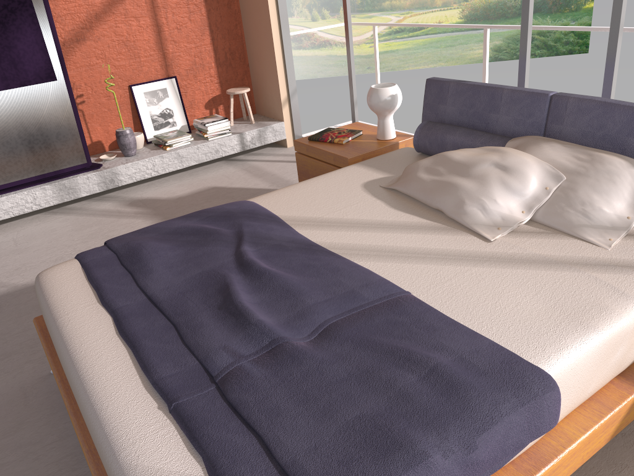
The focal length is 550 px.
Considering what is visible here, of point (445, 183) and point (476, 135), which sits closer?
point (445, 183)

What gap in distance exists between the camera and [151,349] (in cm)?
174

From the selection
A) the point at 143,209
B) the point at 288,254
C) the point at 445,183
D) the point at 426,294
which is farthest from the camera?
the point at 143,209

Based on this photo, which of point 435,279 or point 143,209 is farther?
point 143,209

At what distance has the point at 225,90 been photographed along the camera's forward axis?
18.6ft

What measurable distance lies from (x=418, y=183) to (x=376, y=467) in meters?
1.60

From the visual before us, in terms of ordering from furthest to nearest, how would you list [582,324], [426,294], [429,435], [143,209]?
[143,209]
[426,294]
[582,324]
[429,435]

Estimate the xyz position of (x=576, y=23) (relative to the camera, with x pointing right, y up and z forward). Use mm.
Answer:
(9513, 7876, 20158)

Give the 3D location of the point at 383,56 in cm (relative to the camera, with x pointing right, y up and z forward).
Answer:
(258, 702, 2129)

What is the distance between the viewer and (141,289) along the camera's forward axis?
211cm

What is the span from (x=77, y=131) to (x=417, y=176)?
3.18 metres

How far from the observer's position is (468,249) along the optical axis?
2.15 meters

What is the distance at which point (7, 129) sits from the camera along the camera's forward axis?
4.27 m

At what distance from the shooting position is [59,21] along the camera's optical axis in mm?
4633

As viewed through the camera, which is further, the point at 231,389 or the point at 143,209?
the point at 143,209

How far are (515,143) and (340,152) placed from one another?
3.71 ft

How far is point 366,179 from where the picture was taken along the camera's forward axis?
296 centimetres

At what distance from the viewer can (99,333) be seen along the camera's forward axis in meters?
1.90

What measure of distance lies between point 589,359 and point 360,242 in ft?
3.24

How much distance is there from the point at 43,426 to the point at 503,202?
7.10 feet

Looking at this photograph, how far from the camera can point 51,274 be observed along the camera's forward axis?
2.35 metres

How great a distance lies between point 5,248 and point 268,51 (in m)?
2.90

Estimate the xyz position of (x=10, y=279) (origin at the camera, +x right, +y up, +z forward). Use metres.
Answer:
(-2.01, -0.27, 3.60)
